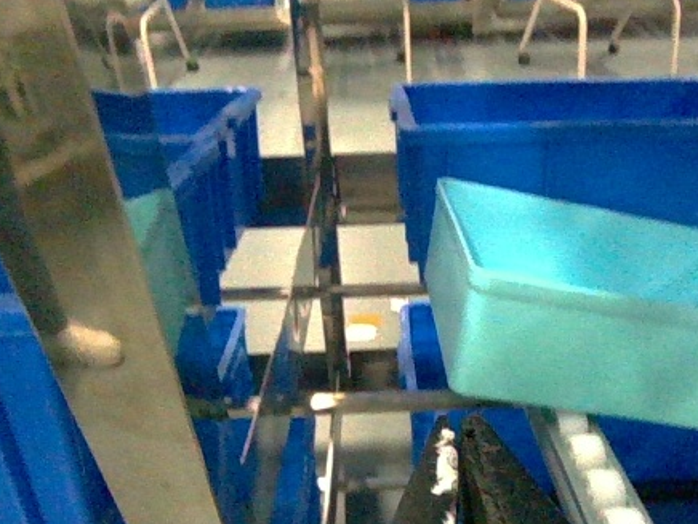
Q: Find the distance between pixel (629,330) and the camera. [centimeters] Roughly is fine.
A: about 43 cm
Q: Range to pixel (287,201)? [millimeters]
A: about 1000 mm
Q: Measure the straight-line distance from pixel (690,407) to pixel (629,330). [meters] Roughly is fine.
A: about 0.09 m
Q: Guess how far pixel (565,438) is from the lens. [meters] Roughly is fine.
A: about 0.46 m
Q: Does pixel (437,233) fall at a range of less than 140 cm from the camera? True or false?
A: true
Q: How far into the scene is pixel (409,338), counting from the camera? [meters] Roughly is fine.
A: about 1.06 m
